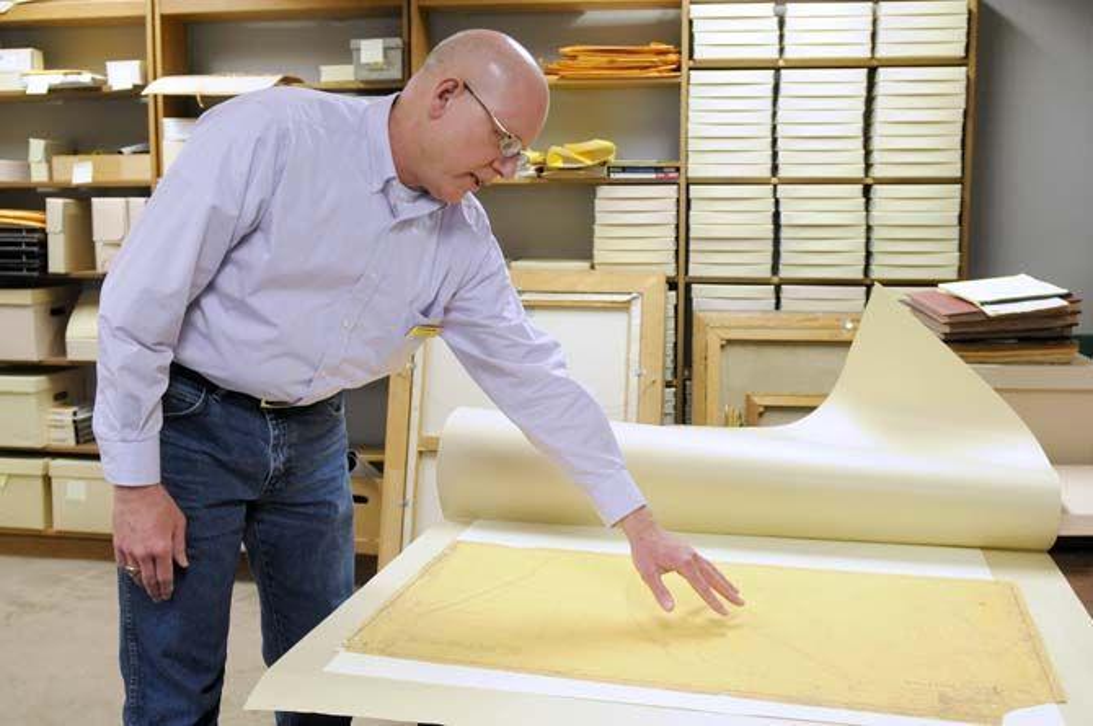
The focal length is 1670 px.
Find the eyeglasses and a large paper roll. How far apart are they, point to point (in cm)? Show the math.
Eyeglasses: at (503, 132), depth ≈ 247.9 cm
Large paper roll: at (806, 467), depth ≈ 288.6 cm
Offset across the image ≈ 73.5 cm
Depth offset = 288.6 - 247.9 = 40.7 cm
Straight-line distance = √(offset across the image² + depth offset²) = √(73.5² + 40.7²) = 84.0 cm
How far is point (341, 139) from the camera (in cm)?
256.3
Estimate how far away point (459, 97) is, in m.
2.479
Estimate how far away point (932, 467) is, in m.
2.864
